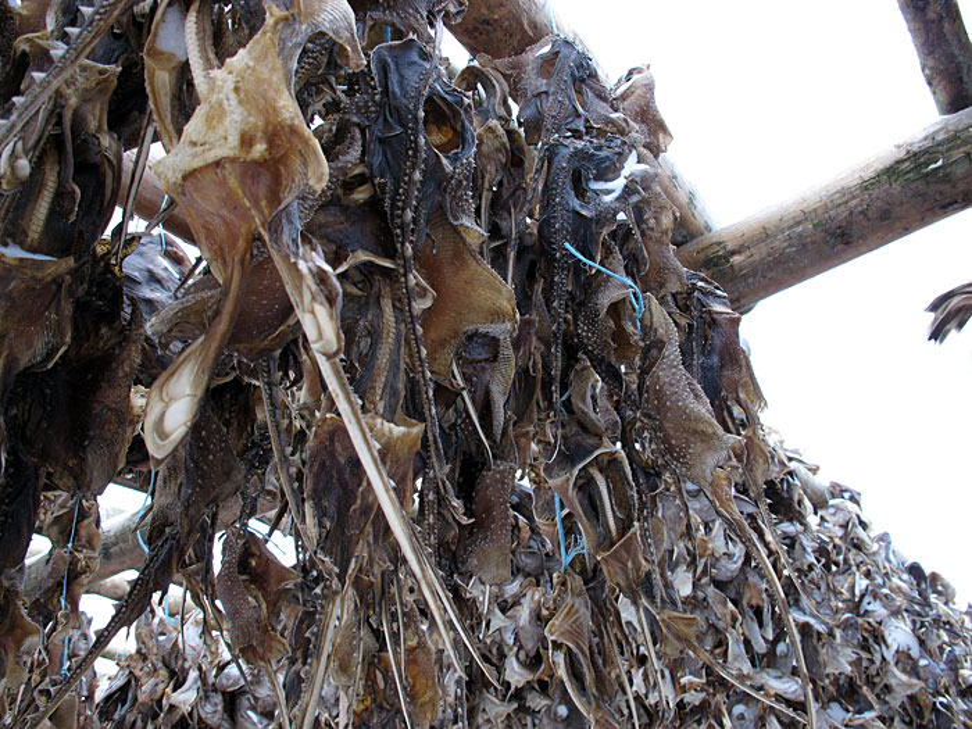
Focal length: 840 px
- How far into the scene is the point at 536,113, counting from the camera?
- 1.249 metres.
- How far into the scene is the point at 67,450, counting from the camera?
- 0.882 metres.
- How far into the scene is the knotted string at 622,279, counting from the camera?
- 1.125 metres.
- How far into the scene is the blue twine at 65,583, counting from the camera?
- 1.322 metres.
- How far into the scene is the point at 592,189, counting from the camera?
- 1.140 metres.
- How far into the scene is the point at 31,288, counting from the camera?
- 0.810 metres.
